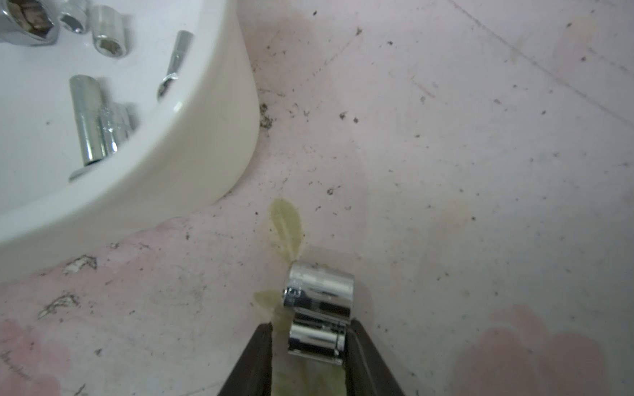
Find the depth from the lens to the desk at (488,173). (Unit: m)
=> 0.107 meters
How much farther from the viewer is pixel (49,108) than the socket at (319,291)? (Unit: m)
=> 0.034 meters
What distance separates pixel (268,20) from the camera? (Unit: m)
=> 0.128 meters
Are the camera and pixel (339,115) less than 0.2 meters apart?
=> yep
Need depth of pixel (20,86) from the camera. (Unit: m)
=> 0.128 meters
